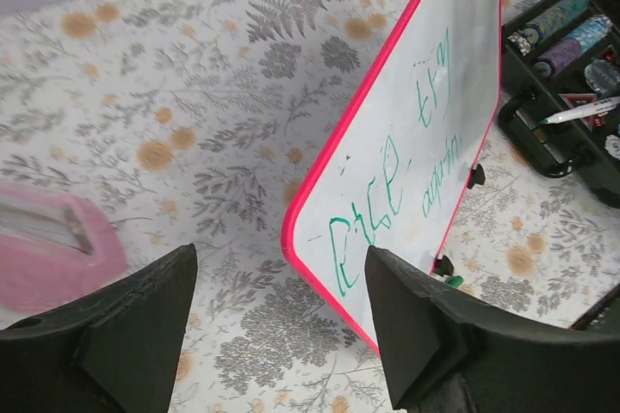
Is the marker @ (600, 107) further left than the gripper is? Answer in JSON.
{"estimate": false}
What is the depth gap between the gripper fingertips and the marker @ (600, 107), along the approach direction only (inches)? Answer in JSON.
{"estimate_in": 7.4}
